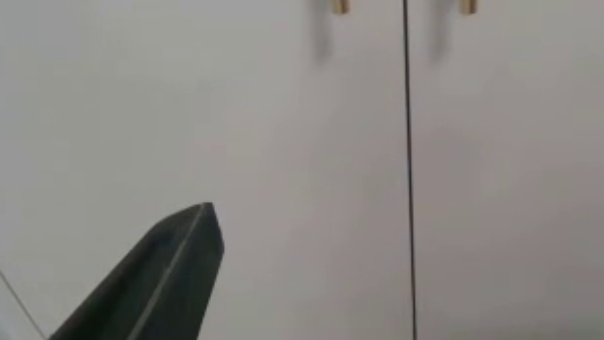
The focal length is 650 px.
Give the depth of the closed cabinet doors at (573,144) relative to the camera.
417 mm
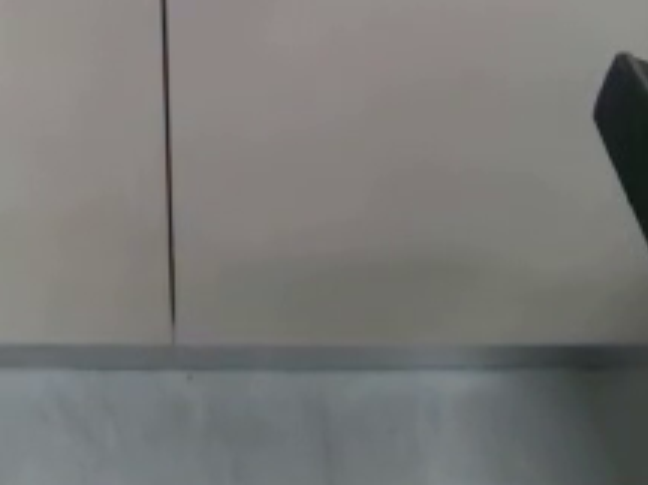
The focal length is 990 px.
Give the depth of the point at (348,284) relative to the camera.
603 mm
